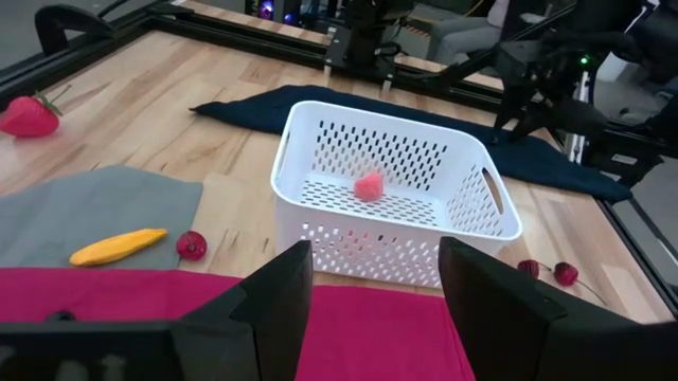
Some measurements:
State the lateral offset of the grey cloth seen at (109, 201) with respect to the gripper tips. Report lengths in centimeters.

21.1 cm to the left

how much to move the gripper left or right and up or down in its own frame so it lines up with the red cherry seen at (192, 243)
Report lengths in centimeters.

13.1 cm to the left and 7.6 cm down

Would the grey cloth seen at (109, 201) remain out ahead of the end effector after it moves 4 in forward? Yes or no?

yes

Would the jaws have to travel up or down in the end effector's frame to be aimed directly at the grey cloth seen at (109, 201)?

down

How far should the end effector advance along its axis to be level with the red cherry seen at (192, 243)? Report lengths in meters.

around 0.147 m

